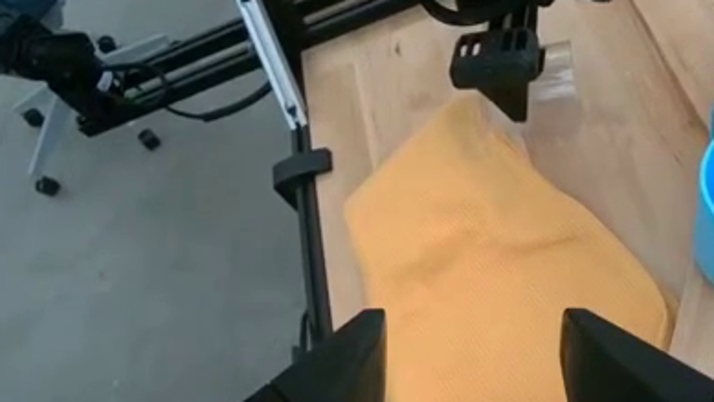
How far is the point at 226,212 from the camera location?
1814mm

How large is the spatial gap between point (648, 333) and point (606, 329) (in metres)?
0.332

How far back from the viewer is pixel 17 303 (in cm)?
198.6

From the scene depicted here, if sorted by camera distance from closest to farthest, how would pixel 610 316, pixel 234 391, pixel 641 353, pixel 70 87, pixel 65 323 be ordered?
pixel 641 353 → pixel 610 316 → pixel 70 87 → pixel 234 391 → pixel 65 323

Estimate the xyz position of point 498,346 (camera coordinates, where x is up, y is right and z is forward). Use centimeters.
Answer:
(-10.4, 10.2, 41.3)

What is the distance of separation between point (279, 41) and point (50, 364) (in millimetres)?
1527

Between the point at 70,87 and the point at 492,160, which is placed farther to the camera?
the point at 70,87

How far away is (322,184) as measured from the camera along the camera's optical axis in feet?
1.892

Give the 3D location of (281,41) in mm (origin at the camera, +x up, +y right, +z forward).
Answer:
(171, -78, 663)

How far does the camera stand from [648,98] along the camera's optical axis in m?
0.482

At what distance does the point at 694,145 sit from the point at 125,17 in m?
2.573

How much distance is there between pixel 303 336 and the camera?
1.589 ft

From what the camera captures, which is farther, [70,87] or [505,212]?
[70,87]

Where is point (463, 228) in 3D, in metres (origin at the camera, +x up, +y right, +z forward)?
(-0.022, 0.085, 0.461)

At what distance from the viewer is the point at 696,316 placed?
34.3cm

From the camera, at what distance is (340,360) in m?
0.081

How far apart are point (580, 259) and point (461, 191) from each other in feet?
0.349

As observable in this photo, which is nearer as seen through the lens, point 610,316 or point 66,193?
point 610,316

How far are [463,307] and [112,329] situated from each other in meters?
1.561

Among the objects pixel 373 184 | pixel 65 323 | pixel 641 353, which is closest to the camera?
pixel 641 353

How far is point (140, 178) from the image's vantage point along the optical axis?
6.732 feet

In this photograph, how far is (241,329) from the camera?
1.581 meters

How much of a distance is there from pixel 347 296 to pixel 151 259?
1.472 m
